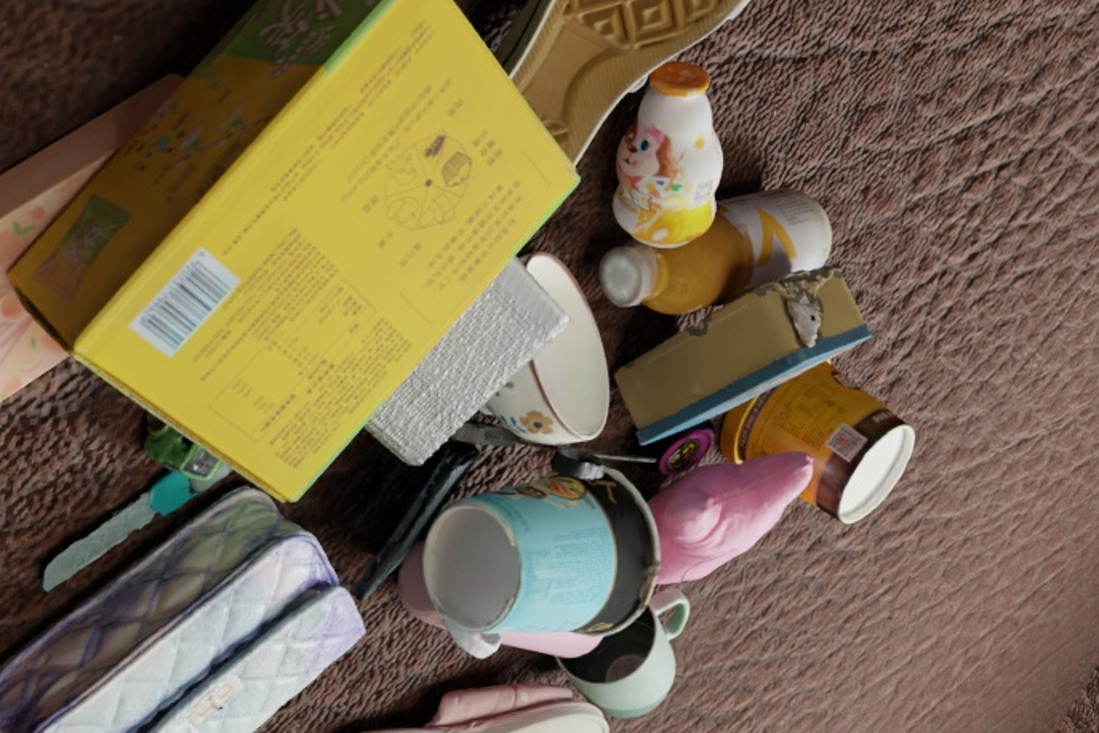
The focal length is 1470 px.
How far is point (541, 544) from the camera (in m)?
0.841
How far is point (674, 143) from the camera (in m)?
0.840
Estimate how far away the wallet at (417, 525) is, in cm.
88.2
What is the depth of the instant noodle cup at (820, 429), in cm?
117.8
